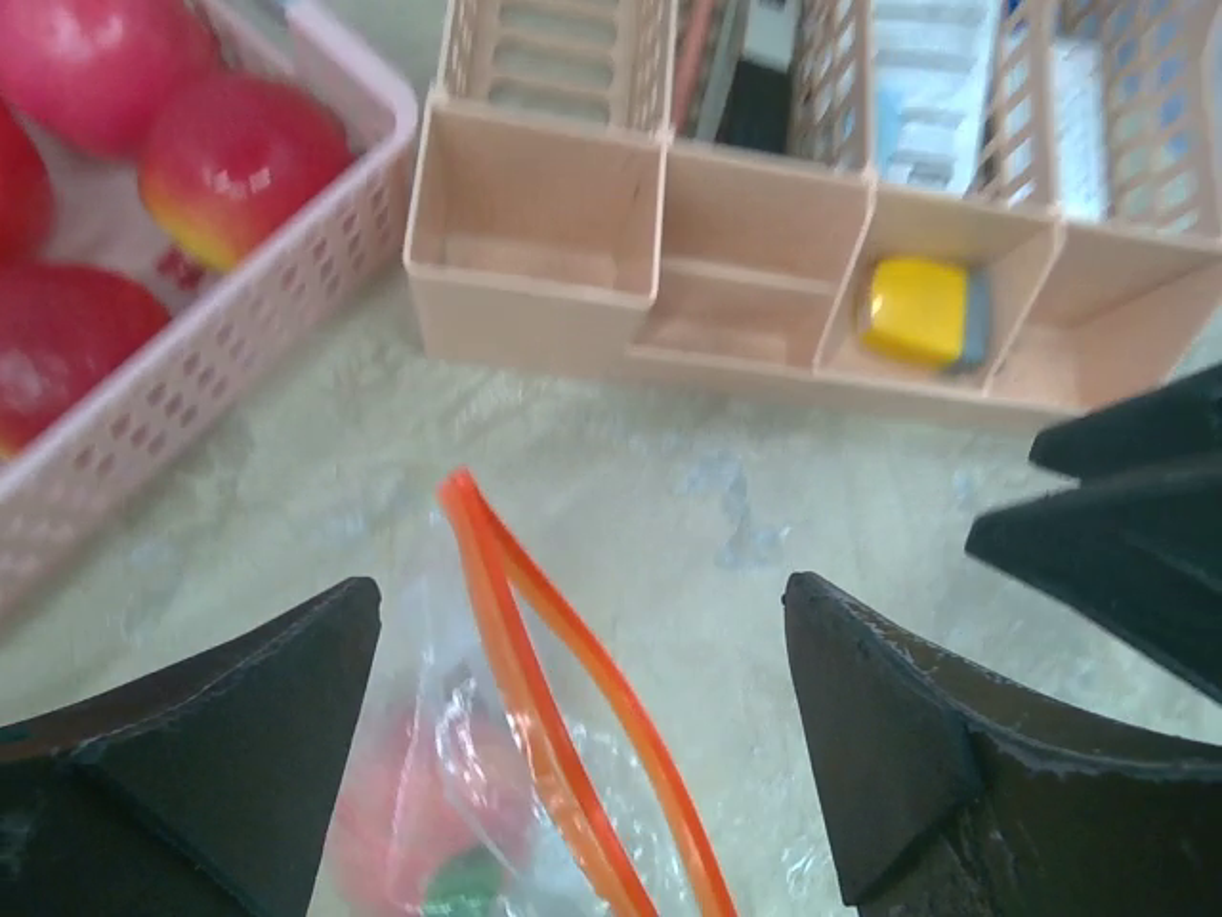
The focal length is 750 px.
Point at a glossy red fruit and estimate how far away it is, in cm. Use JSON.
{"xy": [243, 148], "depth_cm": 25.7}
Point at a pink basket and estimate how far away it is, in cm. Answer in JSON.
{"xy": [62, 488], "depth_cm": 23.9}
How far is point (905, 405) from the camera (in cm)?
33.4
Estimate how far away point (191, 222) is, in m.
0.255
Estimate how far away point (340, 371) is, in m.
0.315
